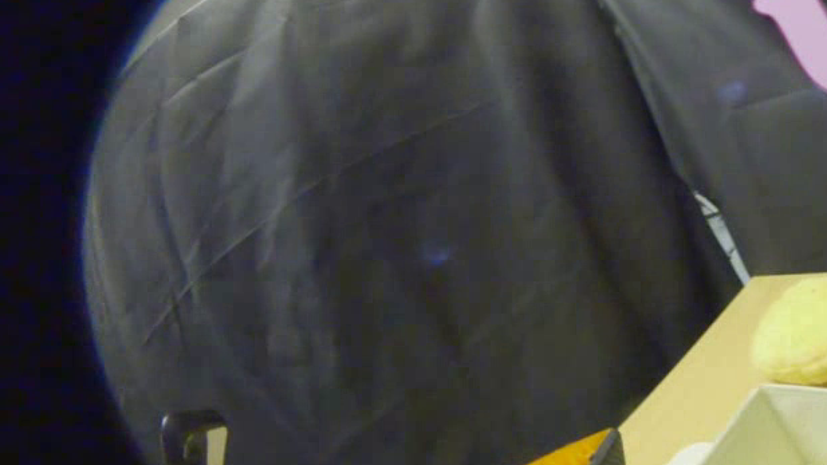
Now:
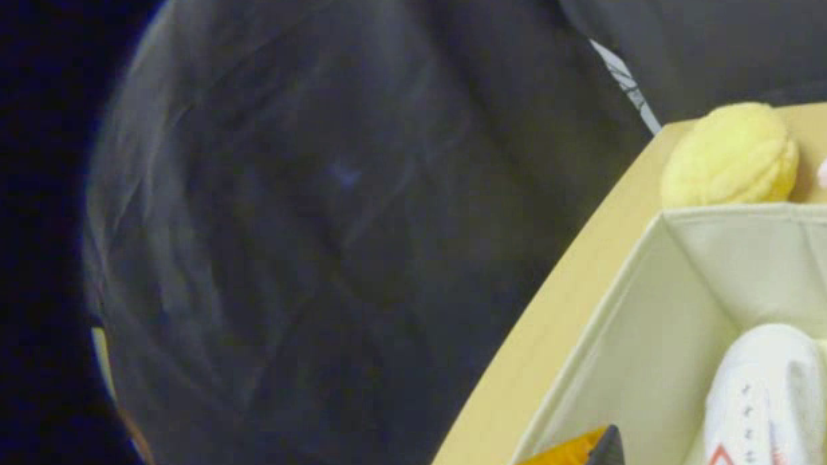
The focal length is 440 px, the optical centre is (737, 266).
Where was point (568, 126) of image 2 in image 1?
[670, 268]
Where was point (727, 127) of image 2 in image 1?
[810, 302]
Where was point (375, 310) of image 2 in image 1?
[479, 404]
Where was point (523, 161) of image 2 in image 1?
[628, 296]
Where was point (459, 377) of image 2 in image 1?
out of view
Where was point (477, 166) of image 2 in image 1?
[588, 297]
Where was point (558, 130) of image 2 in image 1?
[660, 271]
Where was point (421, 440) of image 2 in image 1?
out of view
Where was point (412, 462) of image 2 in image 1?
out of view
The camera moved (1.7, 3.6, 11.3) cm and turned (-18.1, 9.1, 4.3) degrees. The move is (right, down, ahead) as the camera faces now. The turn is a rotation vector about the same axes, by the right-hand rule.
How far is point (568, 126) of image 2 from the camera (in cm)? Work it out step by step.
Same point in image 1: (670, 268)
Lens distortion: too large to triangulate
Depth ≈ 73.6 cm
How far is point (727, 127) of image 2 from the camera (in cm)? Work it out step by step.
Same point in image 1: (810, 302)
Lens distortion: too large to triangulate
Depth ≈ 47.1 cm
